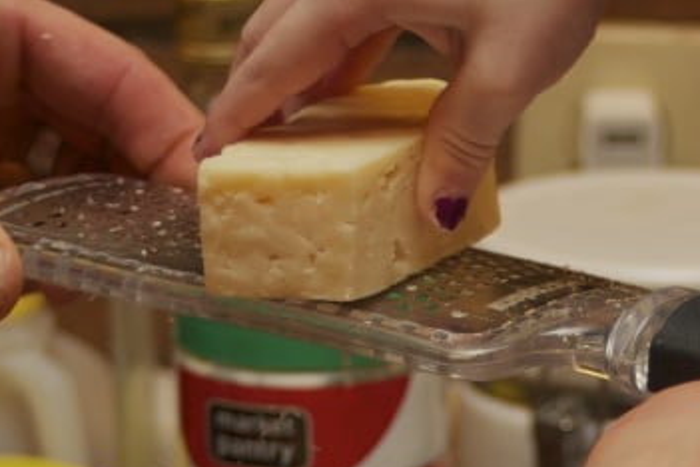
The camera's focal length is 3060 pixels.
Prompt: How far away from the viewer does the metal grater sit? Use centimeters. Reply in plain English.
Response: 79.6 cm, roughly.

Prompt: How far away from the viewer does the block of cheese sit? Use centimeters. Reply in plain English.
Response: 79.7 cm, roughly.

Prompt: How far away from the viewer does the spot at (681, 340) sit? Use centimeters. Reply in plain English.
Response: 75.7 cm, roughly.

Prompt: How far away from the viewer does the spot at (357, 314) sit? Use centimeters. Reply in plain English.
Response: 80.3 cm, roughly.

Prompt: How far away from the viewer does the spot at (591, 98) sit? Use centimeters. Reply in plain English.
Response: 122.4 cm, roughly.

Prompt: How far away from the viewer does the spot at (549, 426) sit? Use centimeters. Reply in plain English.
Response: 98.5 cm, roughly.

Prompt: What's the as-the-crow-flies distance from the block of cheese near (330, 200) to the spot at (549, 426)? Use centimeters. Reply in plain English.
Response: The distance is about 21.5 cm.

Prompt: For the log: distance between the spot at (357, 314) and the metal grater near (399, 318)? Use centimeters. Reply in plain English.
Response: Just about 1.3 cm.

